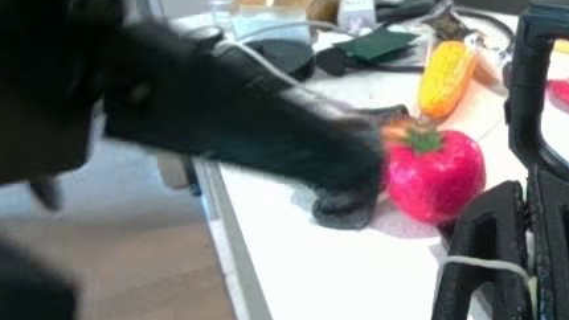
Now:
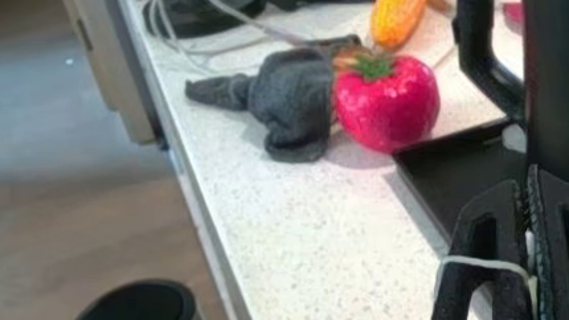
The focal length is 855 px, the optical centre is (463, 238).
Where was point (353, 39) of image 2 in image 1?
[401, 109]
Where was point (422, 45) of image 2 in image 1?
[467, 116]
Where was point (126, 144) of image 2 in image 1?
[159, 188]
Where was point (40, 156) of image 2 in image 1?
[75, 196]
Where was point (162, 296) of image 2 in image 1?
out of view
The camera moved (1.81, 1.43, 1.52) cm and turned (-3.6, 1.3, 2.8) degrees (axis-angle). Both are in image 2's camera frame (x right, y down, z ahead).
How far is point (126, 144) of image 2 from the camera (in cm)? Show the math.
Match in image 1: (159, 188)
Lens distortion: small
With the camera's turn undone = (159, 188) rotated by (3.6, -1.3, -2.8) degrees = (132, 149)
Shift in x = 132 - 126 = 6 px, too small to triangulate
Depth by eye ≈ 243.4 cm
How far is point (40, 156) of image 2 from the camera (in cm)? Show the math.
Match in image 1: (75, 196)
Lens distortion: small
With the camera's turn undone = (75, 196) rotated by (3.6, -1.3, -2.8) degrees = (47, 161)
Shift in x = 47 - 40 = 7 px, too small to triangulate
Depth by eye ≈ 246.8 cm
